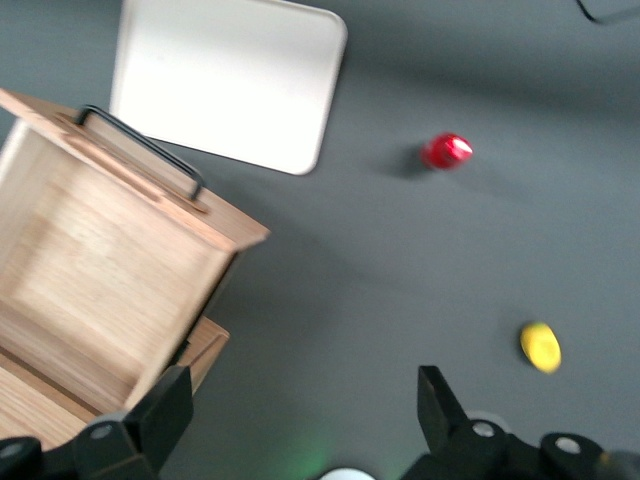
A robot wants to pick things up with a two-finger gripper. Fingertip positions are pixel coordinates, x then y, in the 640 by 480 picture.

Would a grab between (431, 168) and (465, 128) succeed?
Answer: Yes

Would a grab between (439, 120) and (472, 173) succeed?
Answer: Yes

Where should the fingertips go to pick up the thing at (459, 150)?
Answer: [[443, 128], [454, 176]]

